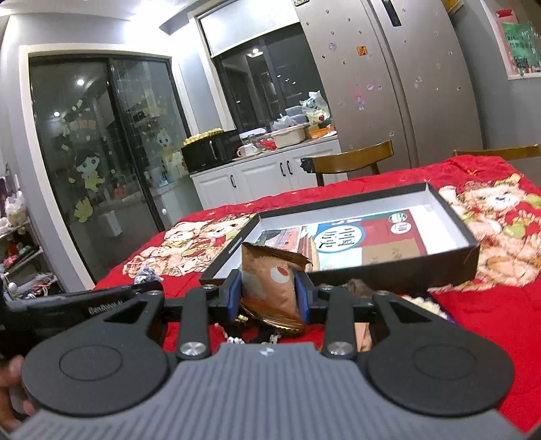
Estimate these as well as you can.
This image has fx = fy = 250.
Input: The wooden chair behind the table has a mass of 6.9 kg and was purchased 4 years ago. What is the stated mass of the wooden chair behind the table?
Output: 6.9 kg
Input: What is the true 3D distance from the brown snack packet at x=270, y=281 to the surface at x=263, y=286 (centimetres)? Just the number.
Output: 0.5
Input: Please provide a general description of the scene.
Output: A black gripper holds a brown packet above a table covered with a red and cream floral cloth, on which a shallow open box with dark sides rests. Wooden chairs stand around the table. Behind it are a white cabinet with items on top, a tall grey cupboard or refrigerator, and a dark sliding glass door.
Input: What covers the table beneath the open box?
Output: A patterned cloth
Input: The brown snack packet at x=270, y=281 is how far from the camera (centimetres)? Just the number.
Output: 13.3
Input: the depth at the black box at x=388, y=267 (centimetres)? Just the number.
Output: 21.2
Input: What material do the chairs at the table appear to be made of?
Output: Wood
